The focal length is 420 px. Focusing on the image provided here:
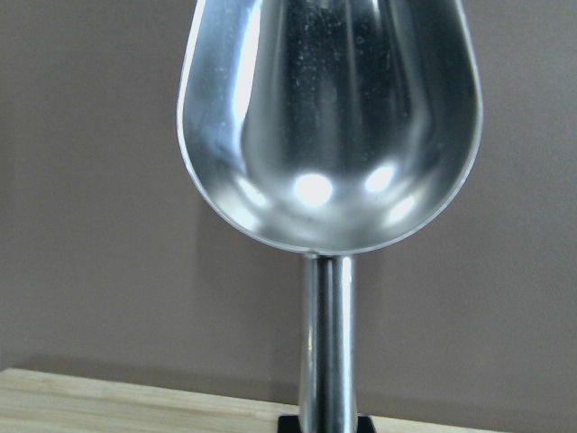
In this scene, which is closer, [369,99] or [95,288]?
[369,99]

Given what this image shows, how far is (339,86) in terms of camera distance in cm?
16.1

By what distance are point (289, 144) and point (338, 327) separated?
0.072 meters

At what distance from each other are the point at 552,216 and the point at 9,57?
0.987ft

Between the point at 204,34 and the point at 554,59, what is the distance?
17.0 centimetres

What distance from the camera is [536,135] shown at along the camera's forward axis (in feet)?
0.680

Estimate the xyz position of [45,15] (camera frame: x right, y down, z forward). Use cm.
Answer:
(-13.4, -10.9, 22.7)

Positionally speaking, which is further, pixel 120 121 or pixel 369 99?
pixel 120 121

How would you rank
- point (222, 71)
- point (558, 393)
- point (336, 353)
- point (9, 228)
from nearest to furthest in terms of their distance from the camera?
point (336, 353) < point (222, 71) < point (558, 393) < point (9, 228)

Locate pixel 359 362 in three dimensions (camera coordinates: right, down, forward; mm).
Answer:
(36, 77, 219)

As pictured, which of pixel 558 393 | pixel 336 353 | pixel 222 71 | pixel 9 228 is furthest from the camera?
pixel 9 228

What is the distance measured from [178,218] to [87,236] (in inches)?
2.10

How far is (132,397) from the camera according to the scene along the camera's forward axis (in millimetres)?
217

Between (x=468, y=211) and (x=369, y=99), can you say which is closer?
(x=369, y=99)

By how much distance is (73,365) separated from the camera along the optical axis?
0.764 feet

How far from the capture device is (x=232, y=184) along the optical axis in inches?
6.01

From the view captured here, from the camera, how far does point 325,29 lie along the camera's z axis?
0.162 metres

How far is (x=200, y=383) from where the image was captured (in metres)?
0.227

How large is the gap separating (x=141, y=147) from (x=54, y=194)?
2.24 inches

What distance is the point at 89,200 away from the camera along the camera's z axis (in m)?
0.229

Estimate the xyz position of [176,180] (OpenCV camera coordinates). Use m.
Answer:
(-0.061, -0.018, 0.224)

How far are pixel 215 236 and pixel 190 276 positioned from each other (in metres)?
0.026

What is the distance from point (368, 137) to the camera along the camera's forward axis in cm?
16.0
